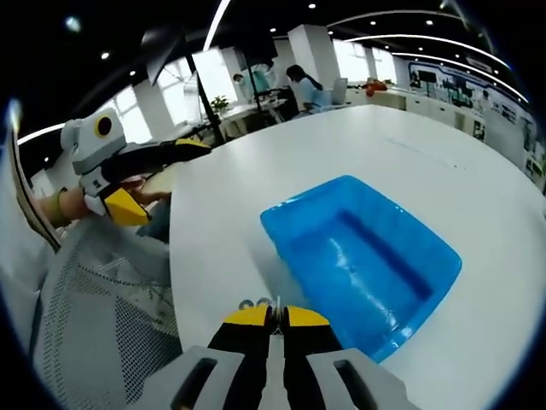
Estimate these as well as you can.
Say the depth of the spot at (423, 174). (Unit: mm)

249

Could you figure out which of the spot at (158, 96) and the spot at (305, 93) is farther away?

spot at (158, 96)

Work out how far the spot at (195, 175) is from the camera's viewpoint. (Unit: mm)

475

How far is the spot at (182, 122) from me, looking through this camera (mm)?

3199

Along the viewing direction, how far away is the spot at (339, 242) (mm)?

194

What depth would a depth sensor at the camera report for the spot at (380, 296) (mm)?

136

Between the spot at (182, 122) and the spot at (158, 96), what's the distance (mm)?

906

